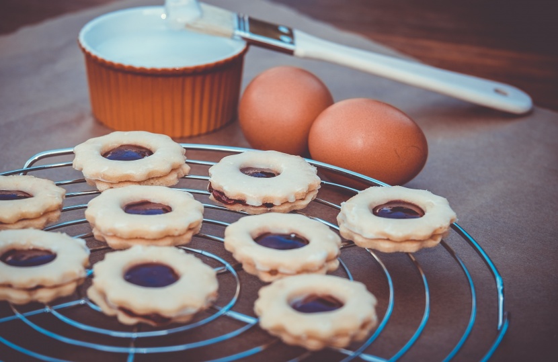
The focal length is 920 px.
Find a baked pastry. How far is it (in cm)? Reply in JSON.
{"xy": [152, 285], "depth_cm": 33.6}
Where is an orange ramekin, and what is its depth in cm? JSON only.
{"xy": [154, 83], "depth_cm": 46.0}
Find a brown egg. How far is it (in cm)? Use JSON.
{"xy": [369, 140], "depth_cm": 42.0}
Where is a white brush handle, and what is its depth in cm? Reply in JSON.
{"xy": [415, 74], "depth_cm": 50.7}
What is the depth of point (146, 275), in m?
0.339
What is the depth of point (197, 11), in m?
0.476
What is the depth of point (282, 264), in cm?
34.5
